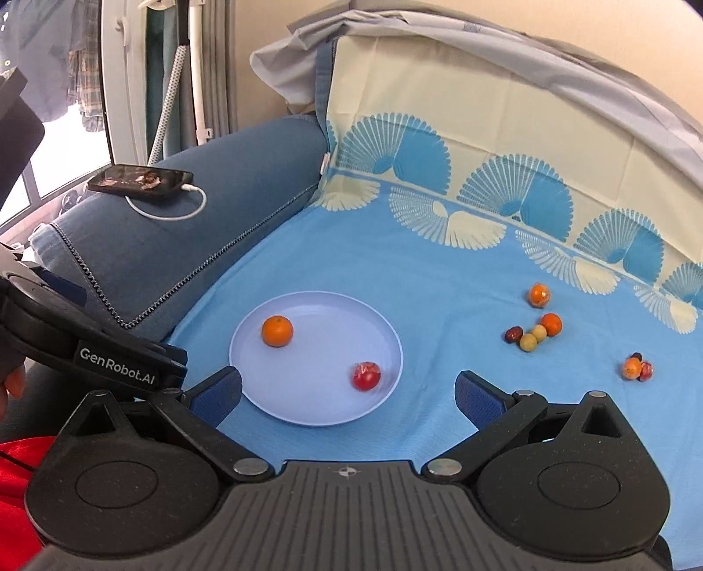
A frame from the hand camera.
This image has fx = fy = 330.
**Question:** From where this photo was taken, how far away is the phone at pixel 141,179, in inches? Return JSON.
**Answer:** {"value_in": 14.4}

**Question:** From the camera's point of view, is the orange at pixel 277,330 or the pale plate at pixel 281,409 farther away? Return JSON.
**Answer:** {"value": "orange"}

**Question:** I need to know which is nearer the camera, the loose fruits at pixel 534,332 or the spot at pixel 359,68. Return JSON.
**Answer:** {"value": "loose fruits at pixel 534,332"}

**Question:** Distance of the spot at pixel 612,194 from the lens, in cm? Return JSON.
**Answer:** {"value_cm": 53.3}

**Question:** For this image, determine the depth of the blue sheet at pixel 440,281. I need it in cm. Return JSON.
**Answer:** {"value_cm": 52.3}

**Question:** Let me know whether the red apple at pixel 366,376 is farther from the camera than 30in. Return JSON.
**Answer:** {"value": false}

